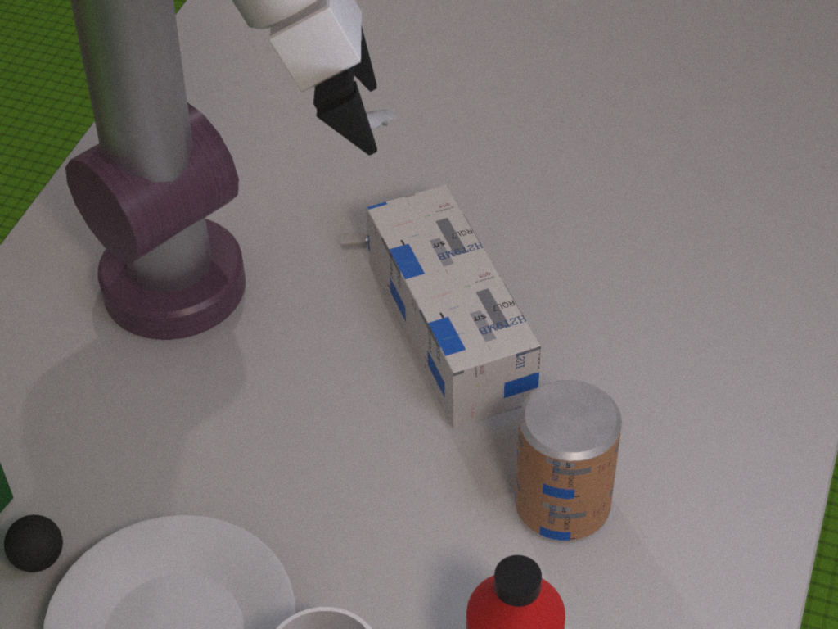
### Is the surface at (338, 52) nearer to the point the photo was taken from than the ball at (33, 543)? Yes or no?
yes

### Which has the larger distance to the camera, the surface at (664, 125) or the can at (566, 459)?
the surface at (664, 125)

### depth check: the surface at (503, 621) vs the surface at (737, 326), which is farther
the surface at (737, 326)

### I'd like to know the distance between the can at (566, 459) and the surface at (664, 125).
51.0 cm

